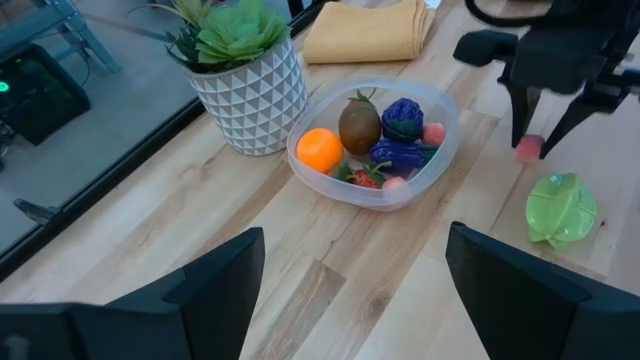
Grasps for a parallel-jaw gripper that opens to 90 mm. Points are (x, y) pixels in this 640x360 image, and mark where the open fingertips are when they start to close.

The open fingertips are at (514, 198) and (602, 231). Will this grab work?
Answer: Yes

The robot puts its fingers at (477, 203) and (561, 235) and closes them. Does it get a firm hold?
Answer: No

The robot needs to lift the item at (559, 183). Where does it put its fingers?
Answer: [[513, 198], [601, 233]]

